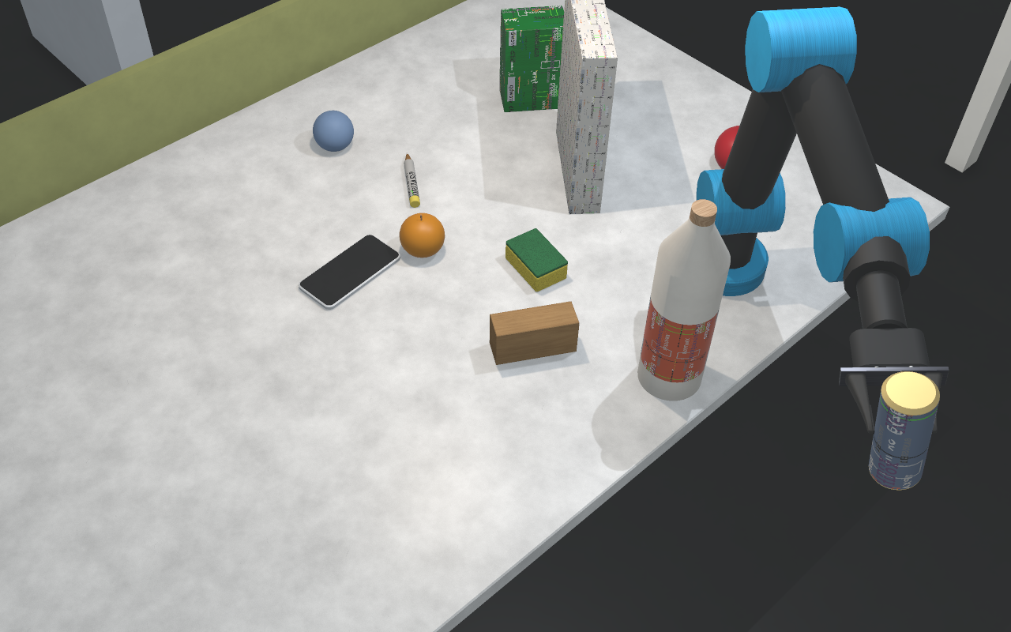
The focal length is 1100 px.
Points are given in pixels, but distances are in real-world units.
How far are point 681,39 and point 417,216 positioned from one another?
1.860m

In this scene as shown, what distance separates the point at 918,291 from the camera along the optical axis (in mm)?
2572

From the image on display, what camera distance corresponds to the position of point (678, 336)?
1386mm

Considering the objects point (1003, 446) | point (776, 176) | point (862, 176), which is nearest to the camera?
point (862, 176)

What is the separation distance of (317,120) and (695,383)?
75.7cm

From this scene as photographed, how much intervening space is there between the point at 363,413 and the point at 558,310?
0.978 feet

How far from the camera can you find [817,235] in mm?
1306

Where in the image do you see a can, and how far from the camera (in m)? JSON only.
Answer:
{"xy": [903, 430], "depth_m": 1.052}

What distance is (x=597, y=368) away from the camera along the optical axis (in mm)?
1518

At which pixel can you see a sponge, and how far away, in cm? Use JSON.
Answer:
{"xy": [536, 260], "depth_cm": 160.4}

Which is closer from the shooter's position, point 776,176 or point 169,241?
point 776,176

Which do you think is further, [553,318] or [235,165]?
[235,165]

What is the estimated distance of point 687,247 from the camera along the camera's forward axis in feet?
4.263

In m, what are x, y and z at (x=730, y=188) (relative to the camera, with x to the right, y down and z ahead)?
(0.305, -0.173, 1.490)

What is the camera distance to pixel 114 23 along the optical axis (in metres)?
2.656

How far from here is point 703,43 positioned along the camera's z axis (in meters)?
3.227

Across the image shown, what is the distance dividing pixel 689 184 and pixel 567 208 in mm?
208

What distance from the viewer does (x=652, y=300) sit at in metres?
1.385

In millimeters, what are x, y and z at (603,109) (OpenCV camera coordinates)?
(141, -296, 1575)
